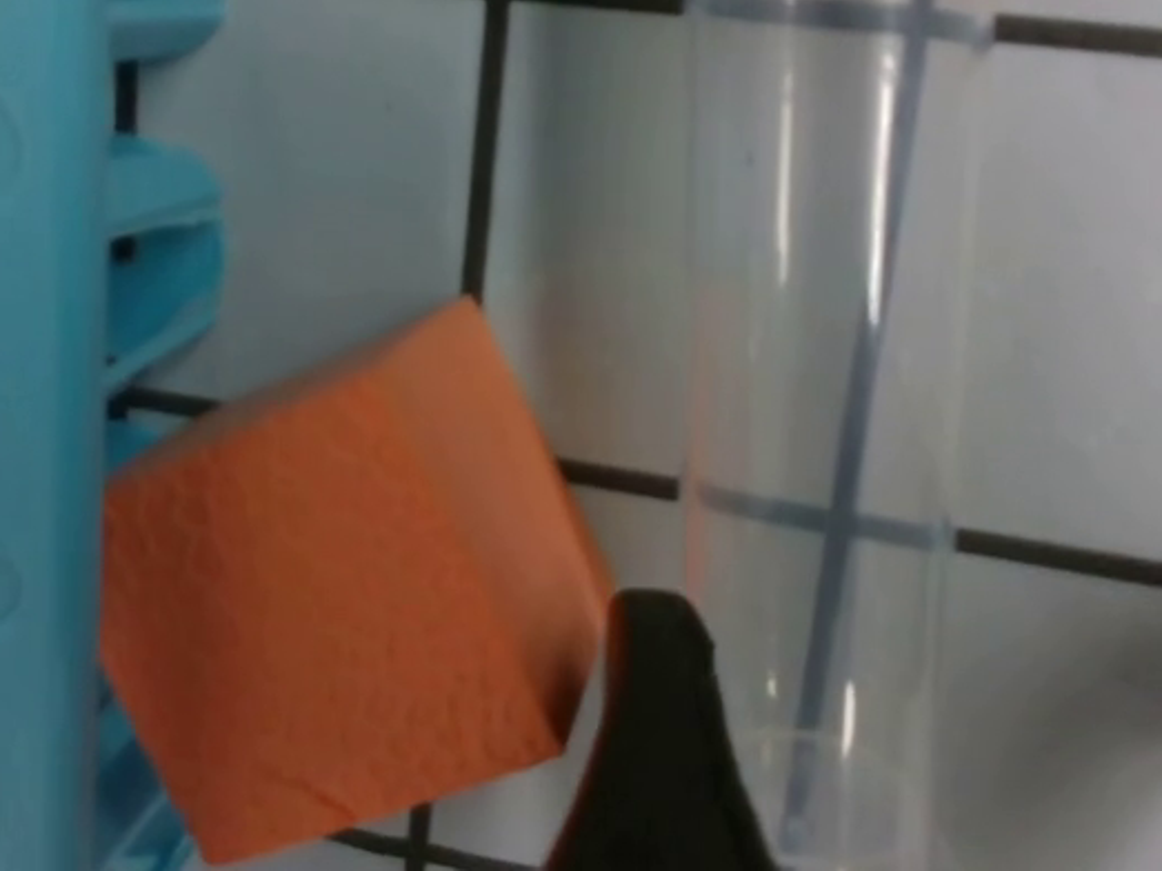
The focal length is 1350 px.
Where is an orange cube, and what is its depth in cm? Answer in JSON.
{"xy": [347, 607], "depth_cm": 10.7}
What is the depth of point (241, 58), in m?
0.14
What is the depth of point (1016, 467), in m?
0.13
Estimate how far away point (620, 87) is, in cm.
12.7
